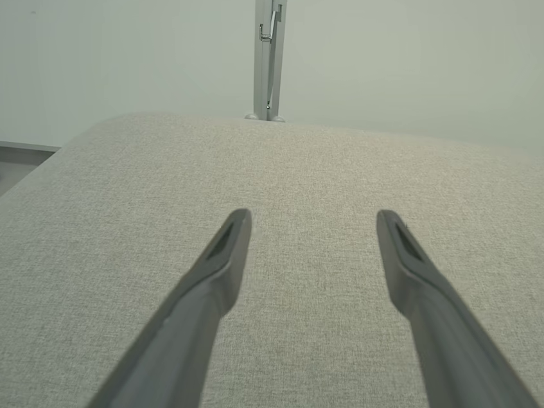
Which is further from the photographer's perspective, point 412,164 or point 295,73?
point 295,73

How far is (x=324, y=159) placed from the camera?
0.372 metres

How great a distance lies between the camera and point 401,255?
78 mm

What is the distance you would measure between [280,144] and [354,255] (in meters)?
0.203

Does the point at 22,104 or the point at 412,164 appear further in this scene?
the point at 22,104

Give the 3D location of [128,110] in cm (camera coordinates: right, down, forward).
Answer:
(-35.5, -23.3, 81.0)

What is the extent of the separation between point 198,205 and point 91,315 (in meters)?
0.120

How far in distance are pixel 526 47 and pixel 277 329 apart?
2.744ft

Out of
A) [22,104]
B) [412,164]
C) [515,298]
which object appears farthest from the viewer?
[22,104]

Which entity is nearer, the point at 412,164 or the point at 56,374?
the point at 56,374

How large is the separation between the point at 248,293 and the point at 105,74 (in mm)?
748

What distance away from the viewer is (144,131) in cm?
43.0

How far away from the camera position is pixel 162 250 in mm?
256

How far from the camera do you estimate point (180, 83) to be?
0.755m

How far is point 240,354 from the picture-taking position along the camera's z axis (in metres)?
0.199

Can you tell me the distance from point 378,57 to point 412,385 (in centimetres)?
69.2

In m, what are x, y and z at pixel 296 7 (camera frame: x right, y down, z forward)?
(0.053, -0.417, 0.652)

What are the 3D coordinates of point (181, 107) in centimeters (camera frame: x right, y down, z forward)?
(-21.9, -23.8, 79.0)

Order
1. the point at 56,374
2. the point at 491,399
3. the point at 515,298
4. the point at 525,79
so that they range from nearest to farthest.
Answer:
the point at 491,399 → the point at 56,374 → the point at 515,298 → the point at 525,79

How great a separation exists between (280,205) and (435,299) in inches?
9.12

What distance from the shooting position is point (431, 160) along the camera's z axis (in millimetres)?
389

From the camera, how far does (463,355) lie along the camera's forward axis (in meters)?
0.055

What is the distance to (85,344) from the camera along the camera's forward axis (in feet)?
0.675
